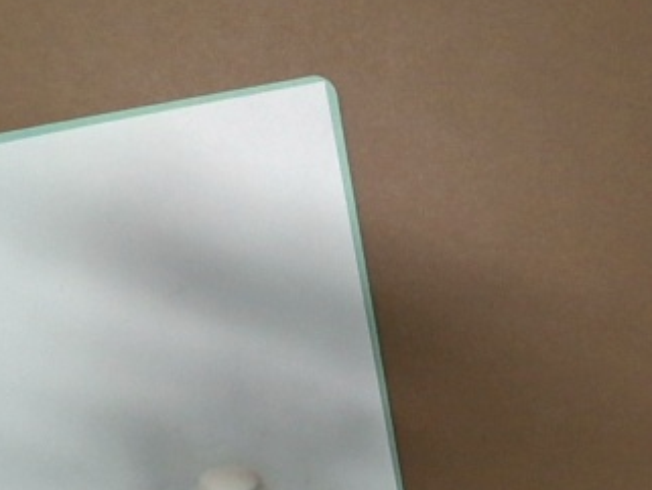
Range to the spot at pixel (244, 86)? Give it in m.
0.326 m
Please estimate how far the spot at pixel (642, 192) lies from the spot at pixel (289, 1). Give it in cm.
16.8 cm
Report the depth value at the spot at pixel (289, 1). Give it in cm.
32.4 cm
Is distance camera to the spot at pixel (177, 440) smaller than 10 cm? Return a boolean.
false
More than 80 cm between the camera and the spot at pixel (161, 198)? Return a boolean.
false
